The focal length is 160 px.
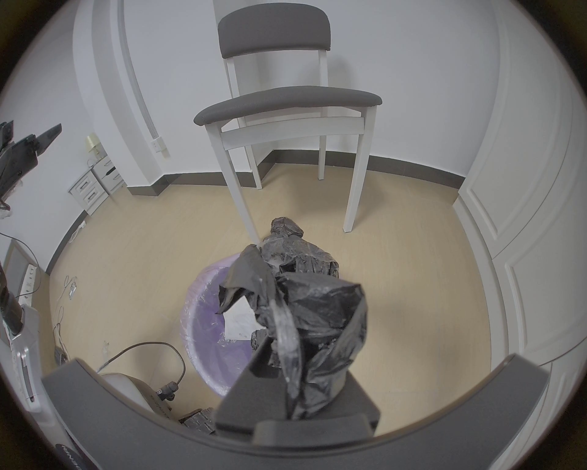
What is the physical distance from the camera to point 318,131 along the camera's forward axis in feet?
0.971

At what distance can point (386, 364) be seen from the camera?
29.5 centimetres

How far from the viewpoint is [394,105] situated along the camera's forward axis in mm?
533

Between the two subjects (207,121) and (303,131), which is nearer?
(207,121)

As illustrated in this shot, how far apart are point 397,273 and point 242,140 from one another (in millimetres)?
567

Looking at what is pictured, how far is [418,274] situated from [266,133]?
0.594 m

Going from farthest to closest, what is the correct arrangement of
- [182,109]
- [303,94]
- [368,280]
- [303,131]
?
[182,109], [368,280], [303,131], [303,94]

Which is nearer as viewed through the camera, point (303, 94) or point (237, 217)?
point (303, 94)

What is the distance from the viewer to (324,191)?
29.09 inches

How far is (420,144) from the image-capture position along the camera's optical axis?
2.043ft

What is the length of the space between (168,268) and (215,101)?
717mm

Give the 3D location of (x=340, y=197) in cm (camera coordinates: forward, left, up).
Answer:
(70.1, -21.5, 17.3)

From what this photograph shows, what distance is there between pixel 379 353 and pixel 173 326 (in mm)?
612

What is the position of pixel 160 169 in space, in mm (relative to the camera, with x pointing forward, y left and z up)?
(892, 976, 484)

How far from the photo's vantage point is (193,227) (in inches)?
26.18

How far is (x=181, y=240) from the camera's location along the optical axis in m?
0.620

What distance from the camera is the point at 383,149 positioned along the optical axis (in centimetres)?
72.2

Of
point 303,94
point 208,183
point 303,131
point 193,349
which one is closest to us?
point 193,349

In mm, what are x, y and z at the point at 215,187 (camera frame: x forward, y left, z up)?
(862, 464, 282)

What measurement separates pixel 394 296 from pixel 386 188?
21.79 inches

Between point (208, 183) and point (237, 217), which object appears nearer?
point (237, 217)

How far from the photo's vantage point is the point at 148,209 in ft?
2.743

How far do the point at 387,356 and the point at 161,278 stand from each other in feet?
2.639
